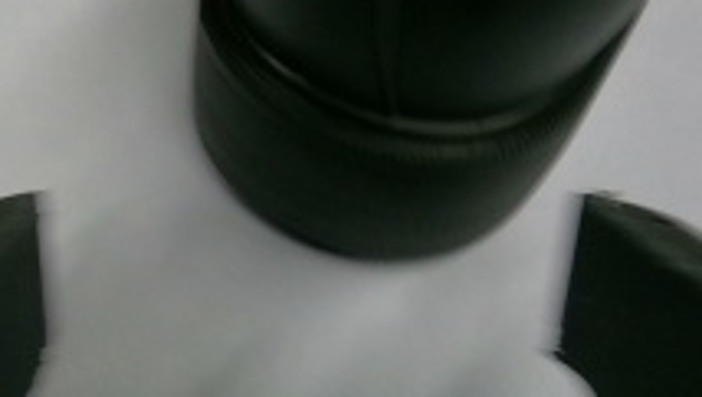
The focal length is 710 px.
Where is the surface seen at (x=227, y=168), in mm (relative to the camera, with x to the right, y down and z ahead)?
(-28, -7, 158)

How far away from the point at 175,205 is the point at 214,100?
1.28 inches

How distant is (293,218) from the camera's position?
0.154m

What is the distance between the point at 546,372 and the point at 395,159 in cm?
6.1

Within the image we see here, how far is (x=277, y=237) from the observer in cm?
16.2

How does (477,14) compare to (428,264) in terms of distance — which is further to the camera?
(428,264)

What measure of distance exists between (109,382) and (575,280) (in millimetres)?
95

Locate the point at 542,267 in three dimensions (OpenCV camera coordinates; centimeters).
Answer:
(4.2, 1.5, 16.7)

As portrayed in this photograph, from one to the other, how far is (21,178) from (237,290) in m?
0.059

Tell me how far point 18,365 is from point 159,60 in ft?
0.381

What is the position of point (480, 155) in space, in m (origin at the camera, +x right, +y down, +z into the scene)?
(0.022, -0.008, 0.132)

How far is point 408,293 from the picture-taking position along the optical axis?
16.0cm

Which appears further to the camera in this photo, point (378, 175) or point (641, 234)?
point (378, 175)

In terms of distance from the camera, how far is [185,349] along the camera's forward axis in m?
0.148

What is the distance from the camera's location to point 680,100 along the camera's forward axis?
0.638ft

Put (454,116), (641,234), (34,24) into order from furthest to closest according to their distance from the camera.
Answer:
(34,24) → (454,116) → (641,234)

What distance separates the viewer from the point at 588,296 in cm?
9.6

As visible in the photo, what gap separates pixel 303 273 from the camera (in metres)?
0.159

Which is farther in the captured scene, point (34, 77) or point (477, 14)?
point (34, 77)

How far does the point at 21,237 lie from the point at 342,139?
0.061 metres

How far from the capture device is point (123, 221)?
0.522 ft

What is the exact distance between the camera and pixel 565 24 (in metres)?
0.111

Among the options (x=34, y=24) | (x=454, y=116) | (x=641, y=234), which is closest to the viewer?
(x=641, y=234)
